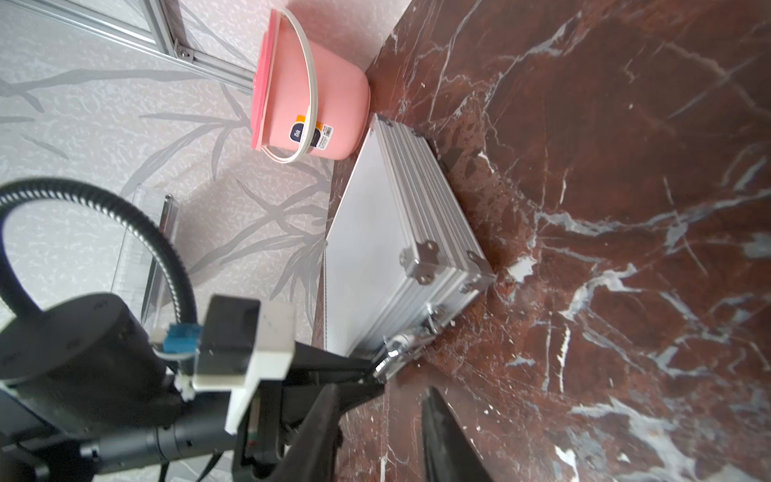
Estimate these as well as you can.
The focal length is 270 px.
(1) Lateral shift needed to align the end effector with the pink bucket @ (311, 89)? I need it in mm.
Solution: 106 mm to the left.
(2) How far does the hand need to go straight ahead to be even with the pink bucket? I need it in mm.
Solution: 416 mm.
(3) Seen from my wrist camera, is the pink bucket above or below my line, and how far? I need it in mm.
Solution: 99 mm up.
